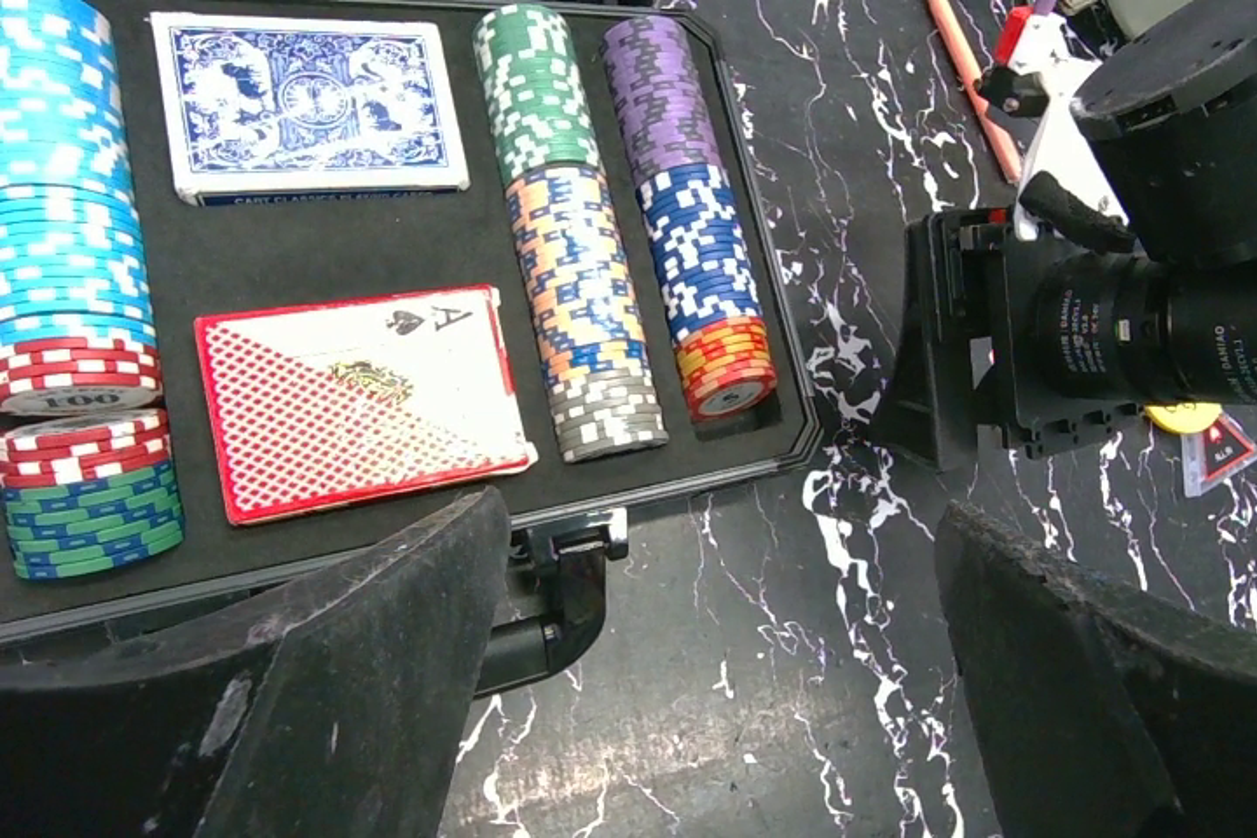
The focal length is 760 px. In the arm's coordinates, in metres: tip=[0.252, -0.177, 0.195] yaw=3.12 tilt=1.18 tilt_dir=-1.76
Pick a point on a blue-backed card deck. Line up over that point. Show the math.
Blue-backed card deck: at (311, 117)
Going straight down, the gripper lands at: (573, 567)
Gap right in the picture ≈ -0.103 m
Gap up in the picture ≈ 0.147 m
Picture right, in the arm's axes = (cos(yaw), sin(yaw)) = (cos(3.12), sin(3.12)) = (-1.000, 0.022)
Picture up, in the arm's axes = (-sin(yaw), cos(yaw)) = (-0.022, -1.000)
Move = gap right × picture right + gap up × picture up = -0.103 × (-1.000, 0.022) + 0.147 × (-0.022, -1.000) = (0.100, -0.149) m
Target = tip + move = (0.252, -0.177) + (0.100, -0.149) = (0.352, -0.326) m
Length of the move = √(0.100² + (-0.149)²) = 0.179 m
Already lined up (within 0.02 m)? 0.179 ≥ 0.02, so no
